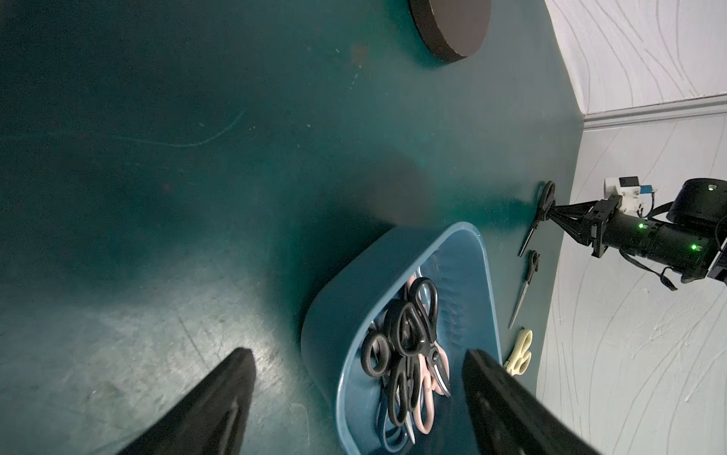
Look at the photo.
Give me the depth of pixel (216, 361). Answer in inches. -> 5.7
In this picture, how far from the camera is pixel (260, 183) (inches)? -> 6.0
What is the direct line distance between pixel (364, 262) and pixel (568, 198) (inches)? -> 27.0
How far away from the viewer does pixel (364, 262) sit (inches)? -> 7.0
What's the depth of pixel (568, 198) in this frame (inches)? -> 24.7
